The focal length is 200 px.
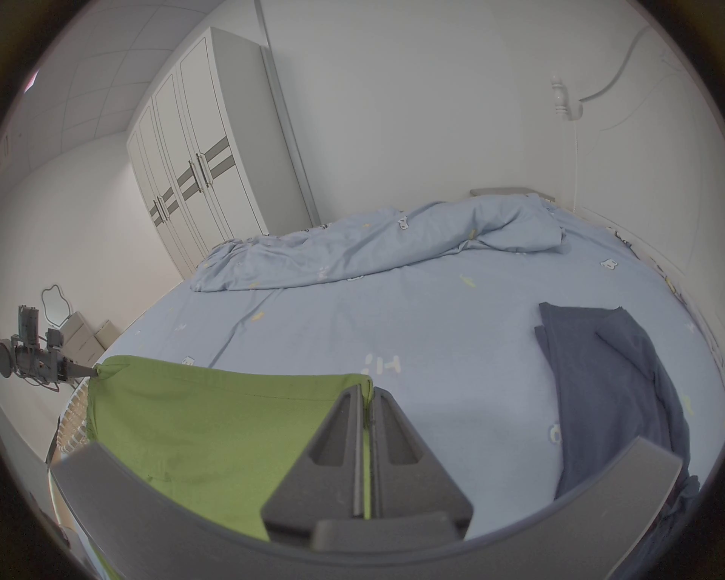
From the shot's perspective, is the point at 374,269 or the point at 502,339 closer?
the point at 502,339

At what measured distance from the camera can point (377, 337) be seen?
27.7cm

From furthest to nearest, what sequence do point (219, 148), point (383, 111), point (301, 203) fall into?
point (301, 203)
point (383, 111)
point (219, 148)

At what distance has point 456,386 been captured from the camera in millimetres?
187

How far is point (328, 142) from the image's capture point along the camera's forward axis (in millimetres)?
1147

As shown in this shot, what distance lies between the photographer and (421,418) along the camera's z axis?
0.556ft

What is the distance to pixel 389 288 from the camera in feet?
1.238

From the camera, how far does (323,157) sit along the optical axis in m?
1.217

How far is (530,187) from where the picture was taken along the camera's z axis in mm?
955

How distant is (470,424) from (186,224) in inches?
77.83

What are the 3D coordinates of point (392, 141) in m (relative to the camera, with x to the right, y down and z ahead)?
(0.194, -0.949, 1.056)

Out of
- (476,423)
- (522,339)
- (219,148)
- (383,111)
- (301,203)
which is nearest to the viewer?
(476,423)

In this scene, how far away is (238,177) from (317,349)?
1.157 metres

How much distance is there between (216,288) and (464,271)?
0.757 meters

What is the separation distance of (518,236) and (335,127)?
4.316 ft

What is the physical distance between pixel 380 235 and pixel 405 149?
99.0cm

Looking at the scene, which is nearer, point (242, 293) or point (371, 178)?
point (242, 293)

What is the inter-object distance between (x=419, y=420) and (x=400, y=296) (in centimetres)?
21.4

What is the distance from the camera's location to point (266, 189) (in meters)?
1.045

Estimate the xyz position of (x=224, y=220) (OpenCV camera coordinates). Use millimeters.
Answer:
(-927, -467, 1109)

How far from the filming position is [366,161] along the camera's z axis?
46.06 inches

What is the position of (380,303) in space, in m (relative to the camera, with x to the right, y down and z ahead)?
(0.032, 0.022, 0.344)
